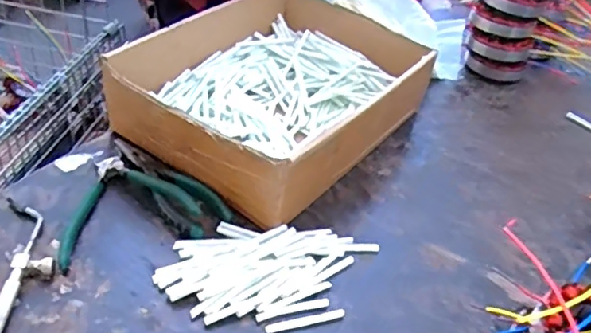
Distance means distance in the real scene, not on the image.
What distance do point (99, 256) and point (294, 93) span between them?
316 millimetres

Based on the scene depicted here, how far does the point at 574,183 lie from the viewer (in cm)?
66.0

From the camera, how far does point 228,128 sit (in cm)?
62.0

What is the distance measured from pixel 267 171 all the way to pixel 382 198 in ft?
0.542

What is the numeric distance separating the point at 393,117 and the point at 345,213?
0.458 ft

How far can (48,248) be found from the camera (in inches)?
19.22

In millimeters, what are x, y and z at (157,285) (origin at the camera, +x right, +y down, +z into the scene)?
(-115, 99, 470)

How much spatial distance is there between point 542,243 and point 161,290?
0.378 meters

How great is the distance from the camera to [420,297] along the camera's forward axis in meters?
0.497

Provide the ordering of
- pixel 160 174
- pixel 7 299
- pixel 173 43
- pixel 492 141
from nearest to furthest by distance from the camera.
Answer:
pixel 7 299, pixel 160 174, pixel 173 43, pixel 492 141

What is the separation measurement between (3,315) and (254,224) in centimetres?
22.1

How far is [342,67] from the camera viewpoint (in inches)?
28.38

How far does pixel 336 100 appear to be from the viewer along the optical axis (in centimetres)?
69.0

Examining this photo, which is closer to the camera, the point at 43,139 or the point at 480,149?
the point at 480,149

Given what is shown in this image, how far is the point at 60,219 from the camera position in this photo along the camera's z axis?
0.511m

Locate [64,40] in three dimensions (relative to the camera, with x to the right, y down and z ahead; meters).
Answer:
(-0.533, -0.291, 1.282)

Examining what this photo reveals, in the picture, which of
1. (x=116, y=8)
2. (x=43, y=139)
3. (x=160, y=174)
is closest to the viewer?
(x=160, y=174)

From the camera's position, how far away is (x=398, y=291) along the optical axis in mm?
498

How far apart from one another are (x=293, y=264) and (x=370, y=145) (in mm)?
194

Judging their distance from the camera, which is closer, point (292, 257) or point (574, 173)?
point (292, 257)

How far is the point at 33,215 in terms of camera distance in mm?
503

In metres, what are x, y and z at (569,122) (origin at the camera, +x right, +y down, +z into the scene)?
(0.364, -0.059, 0.760)

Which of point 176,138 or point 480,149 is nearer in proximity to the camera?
point 176,138
